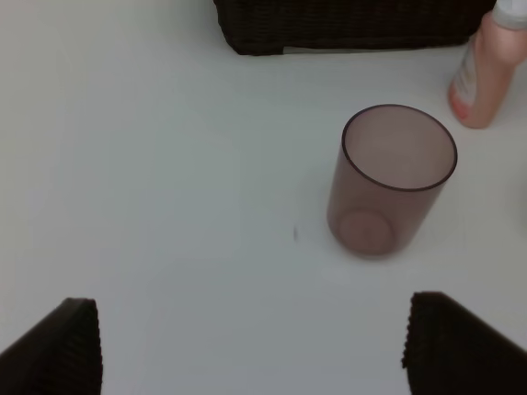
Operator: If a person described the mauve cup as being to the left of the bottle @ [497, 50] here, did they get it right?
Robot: Yes
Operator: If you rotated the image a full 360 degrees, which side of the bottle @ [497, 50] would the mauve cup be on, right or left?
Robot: Left
